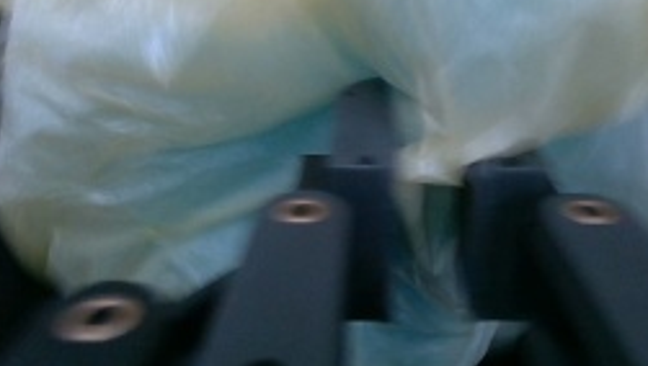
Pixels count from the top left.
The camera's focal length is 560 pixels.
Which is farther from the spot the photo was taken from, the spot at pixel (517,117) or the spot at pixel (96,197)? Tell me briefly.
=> It's the spot at pixel (96,197).
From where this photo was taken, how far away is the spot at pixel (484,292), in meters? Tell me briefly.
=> Maybe 0.089 meters.
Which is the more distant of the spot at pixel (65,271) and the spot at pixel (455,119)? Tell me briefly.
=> Probably the spot at pixel (65,271).
